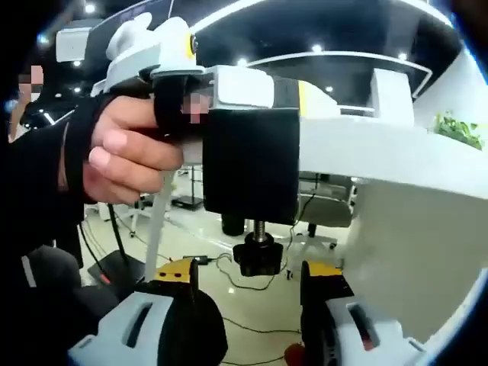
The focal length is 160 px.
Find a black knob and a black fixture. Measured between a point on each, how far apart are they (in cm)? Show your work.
Black knob: at (258, 258), depth ≈ 9.7 cm
Black fixture: at (252, 160), depth ≈ 7.6 cm
Offset across the image ≈ 6.0 cm
Depth offset = 9.7 - 7.6 = 2.1 cm
Straight-line distance = √(offset across the image² + depth offset²) = √(6.0² + 2.1²) = 6.4 cm
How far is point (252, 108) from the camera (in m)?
0.08
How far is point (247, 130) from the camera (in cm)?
7.4
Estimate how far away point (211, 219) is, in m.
1.71
